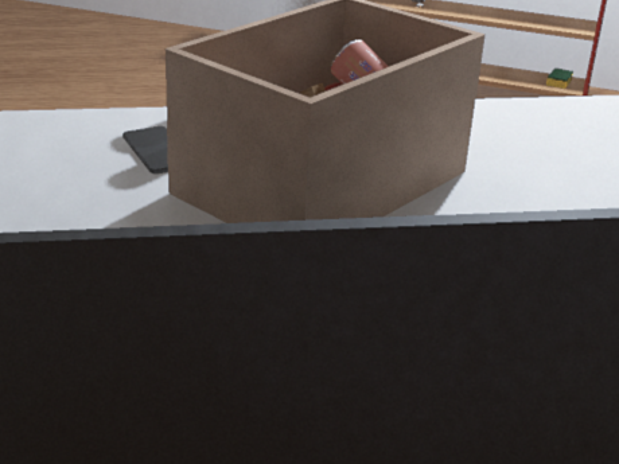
**Need the farther of the surface at (81,379) and the phone located at (150,147) from the camera.**
phone located at (150,147)

**The phone located at (150,147) from the surface at (81,379), distance? (in meters) Just the number.**
0.58

**Along the optical axis, what's the offset from the surface at (538,351) to the surface at (218,125)? (in meters) Just the number.**
0.17

**which of the surface at (435,459) and the surface at (413,152) does the camera see from farther away**
surface at (413,152)

**Distance of the surface at (205,175) from camera < 1 meter? (Y/N)**
N

